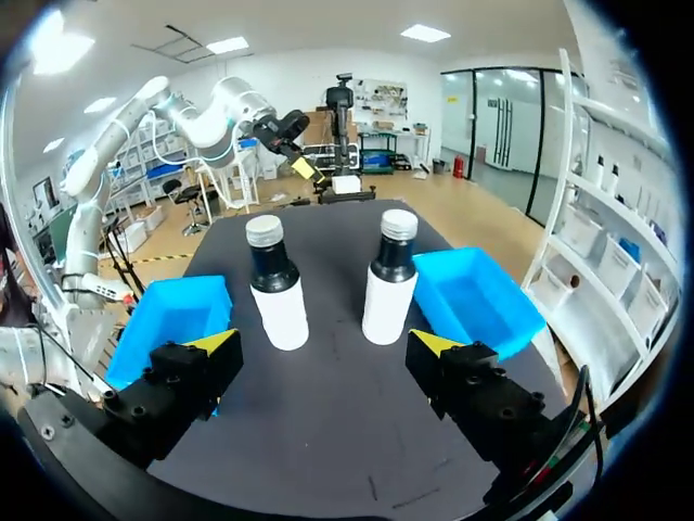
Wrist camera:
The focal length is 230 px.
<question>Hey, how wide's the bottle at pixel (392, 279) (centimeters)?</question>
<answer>5.9</answer>
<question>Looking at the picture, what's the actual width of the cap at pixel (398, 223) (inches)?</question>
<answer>1.6</answer>
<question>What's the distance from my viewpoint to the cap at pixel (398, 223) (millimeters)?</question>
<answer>236</answer>
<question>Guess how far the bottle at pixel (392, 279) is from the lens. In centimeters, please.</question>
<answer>26.0</answer>
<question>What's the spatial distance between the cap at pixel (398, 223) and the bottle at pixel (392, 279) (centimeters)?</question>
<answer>6.7</answer>
